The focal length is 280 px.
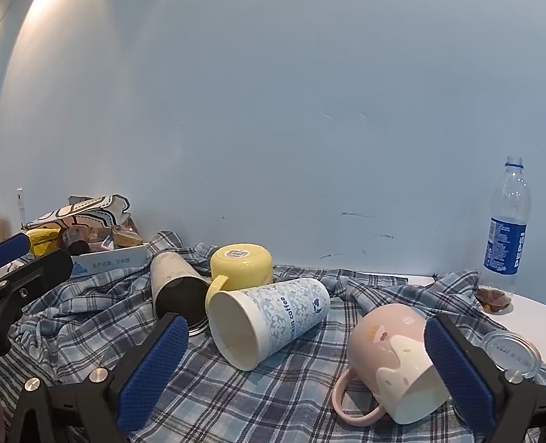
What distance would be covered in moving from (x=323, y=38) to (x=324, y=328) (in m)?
0.493

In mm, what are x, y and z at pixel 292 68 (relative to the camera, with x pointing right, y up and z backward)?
(30, 288, -467)

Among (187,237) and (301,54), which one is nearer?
(301,54)

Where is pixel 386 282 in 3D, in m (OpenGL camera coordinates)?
(0.200, -0.107, -0.458)

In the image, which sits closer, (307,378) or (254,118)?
(307,378)

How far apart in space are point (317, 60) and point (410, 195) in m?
0.301

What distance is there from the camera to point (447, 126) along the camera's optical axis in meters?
0.404

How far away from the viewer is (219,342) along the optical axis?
0.975 ft

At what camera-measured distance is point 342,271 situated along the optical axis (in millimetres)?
499

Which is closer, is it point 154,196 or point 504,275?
point 504,275

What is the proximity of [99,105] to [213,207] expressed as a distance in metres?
0.480

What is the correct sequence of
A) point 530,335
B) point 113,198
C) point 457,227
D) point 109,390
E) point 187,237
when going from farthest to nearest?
1. point 187,237
2. point 113,198
3. point 457,227
4. point 530,335
5. point 109,390

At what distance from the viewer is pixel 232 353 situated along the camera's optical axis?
0.286 meters

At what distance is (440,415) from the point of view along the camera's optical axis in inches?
6.79

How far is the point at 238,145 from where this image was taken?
0.535m

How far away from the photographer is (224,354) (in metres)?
0.289

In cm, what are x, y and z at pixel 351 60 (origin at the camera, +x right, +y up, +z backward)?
(13.3, 29.4, -43.1)

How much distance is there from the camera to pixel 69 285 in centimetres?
36.1

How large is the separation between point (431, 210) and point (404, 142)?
13.3cm

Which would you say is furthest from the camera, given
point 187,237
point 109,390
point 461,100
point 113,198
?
point 187,237

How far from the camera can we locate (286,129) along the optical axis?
49.8 cm

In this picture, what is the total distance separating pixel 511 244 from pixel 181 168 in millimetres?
631

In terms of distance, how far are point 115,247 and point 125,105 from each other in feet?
1.240
